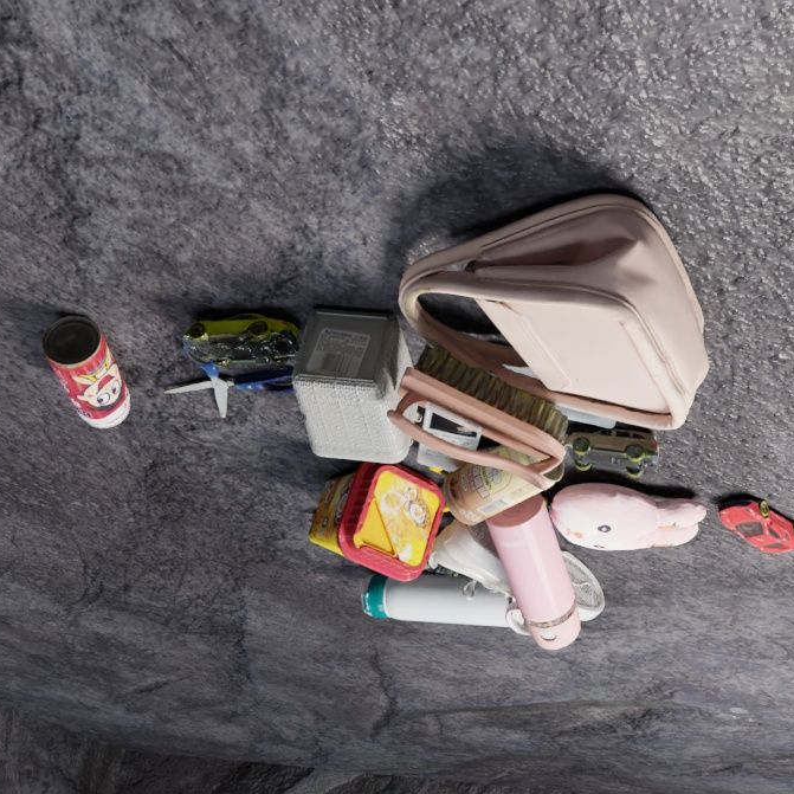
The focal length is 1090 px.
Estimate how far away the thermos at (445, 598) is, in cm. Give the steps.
Edges: (362, 594), (509, 604)
Actual size parallel to the image plane ≈ 19.8 cm
Size in pixels = √((509 − 362)² + (604 − 594)²) = 147 px
Depth = focal length × actual size / size in pixels = 1090 × 19.8 / 147 = 146.8 cm
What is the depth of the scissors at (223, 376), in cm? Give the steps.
Edges: (166, 389), (291, 375)
Actual size parallel to the image plane ≈ 12.1 cm
Size in pixels = √((291 − 166)² + (389 − 375)²) = 126 px
Depth = focal length × actual size / size in pixels = 1090 × 12.1 / 126 = 104.7 cm
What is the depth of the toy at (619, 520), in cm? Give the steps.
Edges: (550, 508), (699, 530)
Actual size parallel to the image plane ≈ 15.9 cm
Size in pixels = √((699 − 550)² + (530 − 508)²) = 151 px
Depth = focal length × actual size / size in pixels = 1090 × 15.9 / 151 = 114.8 cm
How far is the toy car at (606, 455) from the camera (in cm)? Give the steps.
Edges: (565, 444), (658, 456)
Actual size parallel to the image plane ≈ 8.9 cm
Size in pixels = √((658 − 565)² + (456 − 444)²) = 94 px
Depth = focal length × actual size / size in pixels = 1090 × 8.9 / 94 = 103.2 cm
